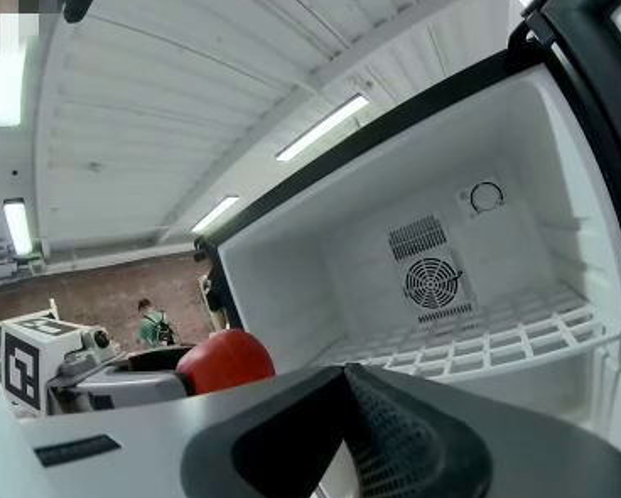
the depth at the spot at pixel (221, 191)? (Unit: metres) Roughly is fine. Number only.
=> 3.4
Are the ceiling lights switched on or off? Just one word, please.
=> On
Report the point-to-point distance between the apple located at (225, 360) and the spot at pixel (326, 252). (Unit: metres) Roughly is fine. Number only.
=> 0.3
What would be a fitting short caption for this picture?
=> Robot gripper at an open fridge
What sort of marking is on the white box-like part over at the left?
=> It has a blocky black-and-white square marker printed on it.
